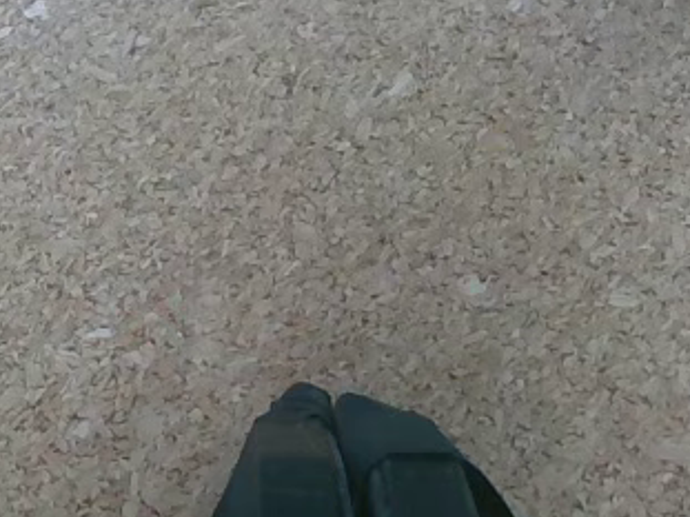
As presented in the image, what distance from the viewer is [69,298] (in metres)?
0.114

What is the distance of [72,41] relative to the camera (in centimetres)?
14.0

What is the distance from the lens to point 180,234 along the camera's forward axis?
0.120m

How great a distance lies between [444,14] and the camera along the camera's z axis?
5.62 inches

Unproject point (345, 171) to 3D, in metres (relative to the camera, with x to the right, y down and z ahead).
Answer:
(0.000, -0.012, 0.126)

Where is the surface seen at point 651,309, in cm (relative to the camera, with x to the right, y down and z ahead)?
(3.9, 0.7, 11.5)

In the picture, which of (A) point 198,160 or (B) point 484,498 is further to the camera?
(A) point 198,160

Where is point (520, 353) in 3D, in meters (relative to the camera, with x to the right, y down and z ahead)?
(0.022, 0.012, 0.111)

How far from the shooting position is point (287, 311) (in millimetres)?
114

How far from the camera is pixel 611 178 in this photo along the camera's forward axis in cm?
12.6

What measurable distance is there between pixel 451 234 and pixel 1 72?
0.074 m

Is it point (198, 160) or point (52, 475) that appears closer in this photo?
point (52, 475)

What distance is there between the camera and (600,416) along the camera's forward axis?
0.107m

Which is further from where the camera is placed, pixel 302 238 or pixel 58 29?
pixel 58 29

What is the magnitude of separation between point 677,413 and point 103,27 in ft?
0.334

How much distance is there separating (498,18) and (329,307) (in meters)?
0.057

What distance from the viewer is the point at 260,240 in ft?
0.393

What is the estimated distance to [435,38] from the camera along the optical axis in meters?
0.140

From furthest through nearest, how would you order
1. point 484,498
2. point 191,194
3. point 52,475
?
point 191,194 > point 52,475 > point 484,498

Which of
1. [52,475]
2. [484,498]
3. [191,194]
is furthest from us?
[191,194]

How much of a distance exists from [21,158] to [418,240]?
0.059 m

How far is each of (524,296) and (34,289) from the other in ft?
0.212
